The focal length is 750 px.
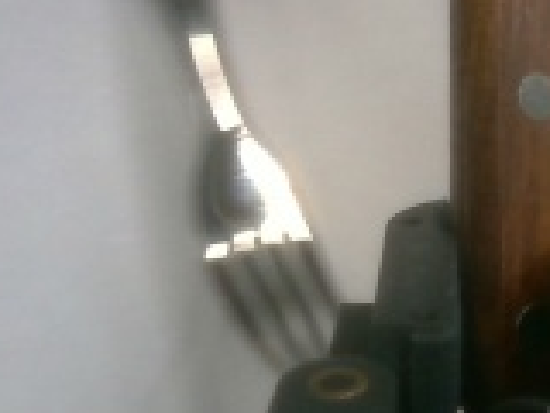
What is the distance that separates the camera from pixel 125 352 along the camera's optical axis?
15.5cm

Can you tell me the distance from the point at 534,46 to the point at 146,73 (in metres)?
0.114

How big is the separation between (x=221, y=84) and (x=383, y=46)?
45mm

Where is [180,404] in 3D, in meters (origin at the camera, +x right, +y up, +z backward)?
(-0.018, -0.039, -0.153)

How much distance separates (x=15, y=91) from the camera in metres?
0.173

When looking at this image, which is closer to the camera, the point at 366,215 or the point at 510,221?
the point at 510,221

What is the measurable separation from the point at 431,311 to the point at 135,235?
9.9cm

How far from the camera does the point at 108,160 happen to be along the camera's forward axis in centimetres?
17.1

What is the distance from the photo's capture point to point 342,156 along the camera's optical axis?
182mm

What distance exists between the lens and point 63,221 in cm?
16.4

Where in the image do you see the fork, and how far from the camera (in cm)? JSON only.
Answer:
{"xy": [228, 184], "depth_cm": 17.4}

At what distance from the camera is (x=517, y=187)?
8.5cm

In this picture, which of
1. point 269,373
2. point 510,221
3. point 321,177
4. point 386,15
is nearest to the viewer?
point 510,221

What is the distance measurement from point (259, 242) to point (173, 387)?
36mm

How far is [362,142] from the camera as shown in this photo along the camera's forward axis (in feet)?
0.608

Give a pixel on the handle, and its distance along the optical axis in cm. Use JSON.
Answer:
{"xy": [507, 25], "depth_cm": 8.5}

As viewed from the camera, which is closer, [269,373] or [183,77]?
[269,373]

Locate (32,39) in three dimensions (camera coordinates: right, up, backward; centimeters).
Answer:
(-5.2, 3.7, -17.9)

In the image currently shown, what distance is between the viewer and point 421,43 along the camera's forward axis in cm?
20.1
